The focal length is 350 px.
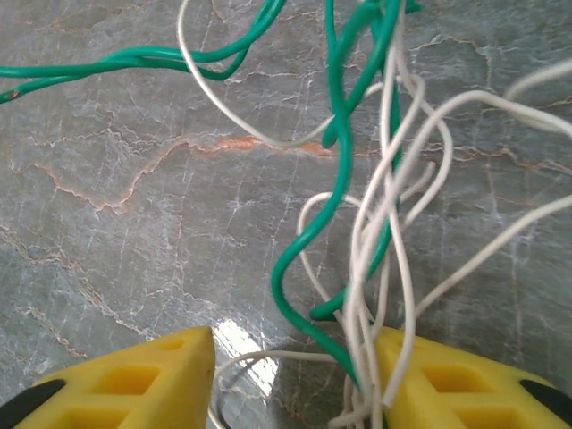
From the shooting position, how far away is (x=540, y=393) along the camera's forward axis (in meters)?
0.060

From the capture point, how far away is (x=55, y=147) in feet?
0.652

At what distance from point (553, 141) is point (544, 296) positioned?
0.040 meters

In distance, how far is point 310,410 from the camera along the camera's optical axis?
0.332ft

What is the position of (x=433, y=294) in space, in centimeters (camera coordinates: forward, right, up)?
(9.4, 3.9, -2.2)

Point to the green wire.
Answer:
(299, 242)

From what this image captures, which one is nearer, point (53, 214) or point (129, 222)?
point (129, 222)

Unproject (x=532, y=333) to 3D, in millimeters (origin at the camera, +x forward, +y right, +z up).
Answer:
(83, 58, -29)

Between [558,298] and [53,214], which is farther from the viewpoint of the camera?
[53,214]

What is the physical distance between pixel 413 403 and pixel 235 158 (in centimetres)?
10.2

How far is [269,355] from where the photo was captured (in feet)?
0.364

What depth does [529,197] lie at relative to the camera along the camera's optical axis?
0.089 metres

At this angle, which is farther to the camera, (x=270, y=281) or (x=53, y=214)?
(x=53, y=214)

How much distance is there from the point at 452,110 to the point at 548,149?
0.088 feet

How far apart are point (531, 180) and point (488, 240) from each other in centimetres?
1.9

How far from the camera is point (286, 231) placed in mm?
119

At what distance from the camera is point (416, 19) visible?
116mm

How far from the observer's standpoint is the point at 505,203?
0.301 ft
